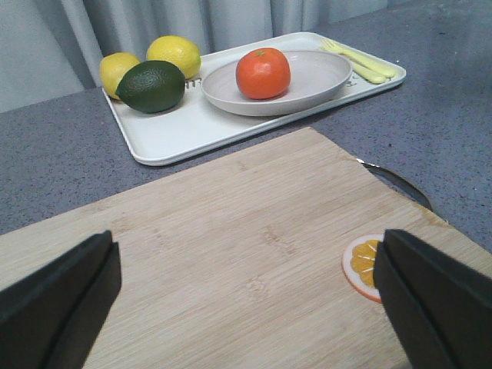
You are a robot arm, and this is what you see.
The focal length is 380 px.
**Question:** What's the lateral misalignment of the wooden cutting board @ 233,242 relative to the jaws in millimetres?
**Answer:** 8 millimeters left.

**Question:** Tell me how much farther the gripper must advance to line up with the wooden cutting board @ 233,242. [millimetres]
**Answer:** About 154 millimeters.

